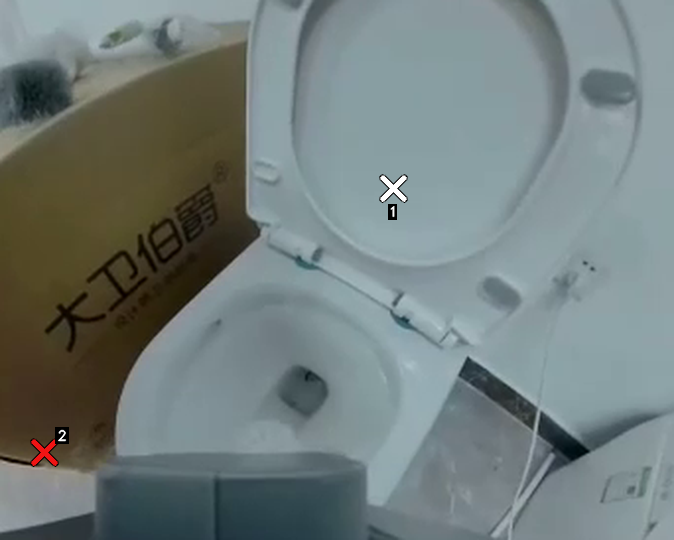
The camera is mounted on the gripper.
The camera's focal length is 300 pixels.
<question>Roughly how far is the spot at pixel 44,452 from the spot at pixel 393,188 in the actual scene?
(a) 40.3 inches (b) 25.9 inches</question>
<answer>b</answer>
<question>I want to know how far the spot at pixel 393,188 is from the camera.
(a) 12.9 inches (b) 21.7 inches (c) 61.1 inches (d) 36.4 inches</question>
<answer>a</answer>
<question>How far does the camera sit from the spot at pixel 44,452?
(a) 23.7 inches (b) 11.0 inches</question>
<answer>b</answer>
